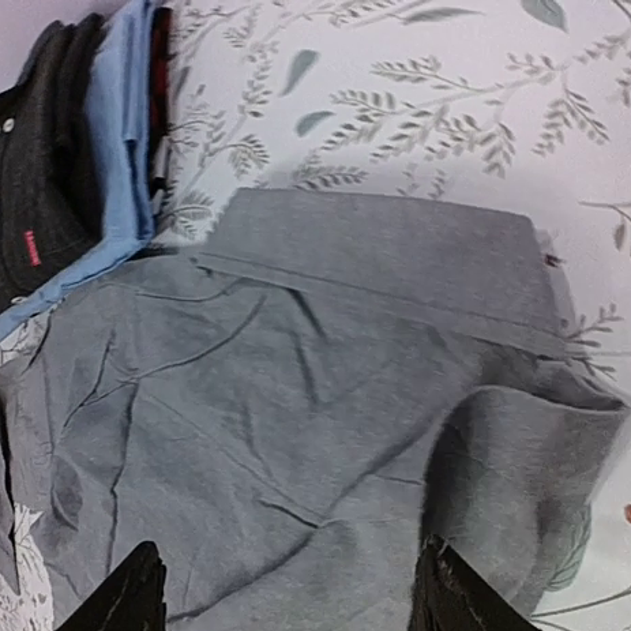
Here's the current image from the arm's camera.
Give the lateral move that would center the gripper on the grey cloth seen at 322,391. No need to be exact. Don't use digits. Fifteen millimetres to the right
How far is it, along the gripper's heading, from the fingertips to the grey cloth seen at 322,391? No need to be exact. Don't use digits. Ninety-one millimetres
